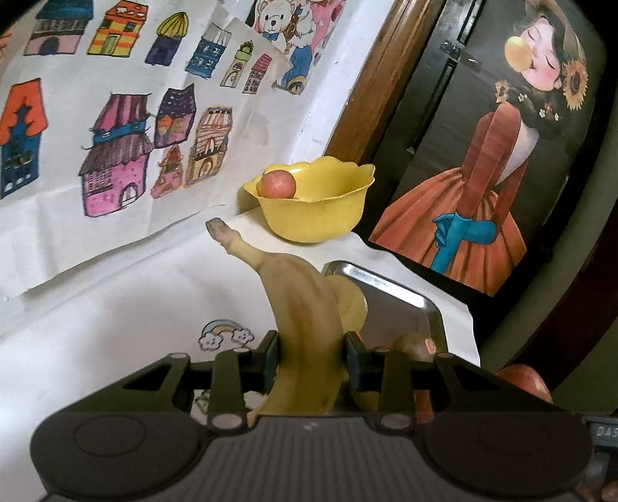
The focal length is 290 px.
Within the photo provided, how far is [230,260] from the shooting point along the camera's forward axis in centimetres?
36.7

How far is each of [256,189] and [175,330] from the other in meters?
0.29

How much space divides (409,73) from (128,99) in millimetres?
700

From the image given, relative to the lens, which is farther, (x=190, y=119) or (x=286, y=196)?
(x=286, y=196)

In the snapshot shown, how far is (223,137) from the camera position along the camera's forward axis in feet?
1.12

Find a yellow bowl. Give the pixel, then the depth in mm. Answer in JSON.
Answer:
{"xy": [321, 211], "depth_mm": 399}

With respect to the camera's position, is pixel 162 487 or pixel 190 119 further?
pixel 190 119

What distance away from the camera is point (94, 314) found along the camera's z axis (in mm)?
203

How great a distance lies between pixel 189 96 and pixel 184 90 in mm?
12

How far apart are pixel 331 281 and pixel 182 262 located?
0.597 feet

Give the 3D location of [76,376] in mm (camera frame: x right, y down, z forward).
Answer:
(-178, 91, 150)

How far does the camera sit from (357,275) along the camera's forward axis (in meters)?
0.46

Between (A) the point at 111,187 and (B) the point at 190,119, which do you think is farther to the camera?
(B) the point at 190,119

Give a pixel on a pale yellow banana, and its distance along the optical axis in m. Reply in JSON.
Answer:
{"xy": [305, 309], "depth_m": 0.141}

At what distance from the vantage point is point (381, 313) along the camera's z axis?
1.306ft

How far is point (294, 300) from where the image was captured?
14.8 centimetres

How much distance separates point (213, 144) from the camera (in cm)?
32.8

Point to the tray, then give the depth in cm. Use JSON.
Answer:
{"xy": [406, 297], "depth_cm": 45.1}

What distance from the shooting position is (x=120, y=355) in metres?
0.19

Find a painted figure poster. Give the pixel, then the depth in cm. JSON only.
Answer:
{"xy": [483, 193], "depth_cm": 77.9}

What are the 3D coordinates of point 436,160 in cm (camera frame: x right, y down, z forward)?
(36.7, -26.9, 75.1)
